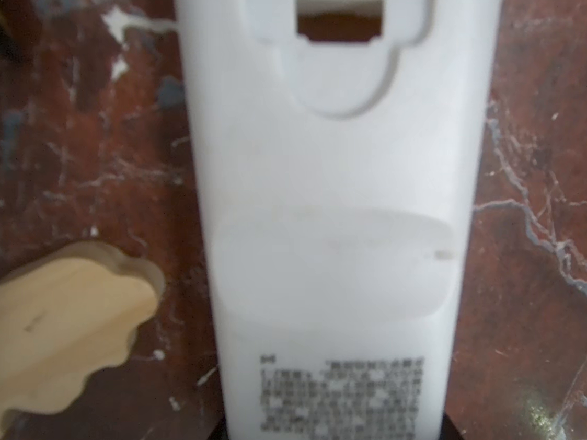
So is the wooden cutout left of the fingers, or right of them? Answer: left
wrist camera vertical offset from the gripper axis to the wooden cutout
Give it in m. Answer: up 0.043
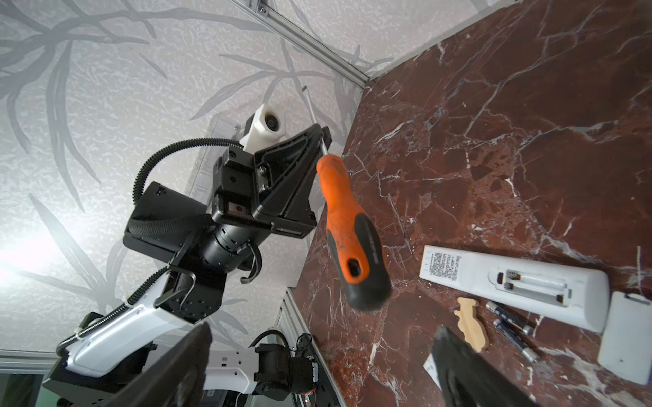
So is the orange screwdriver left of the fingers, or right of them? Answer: right
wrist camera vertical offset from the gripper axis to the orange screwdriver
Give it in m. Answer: up 0.021
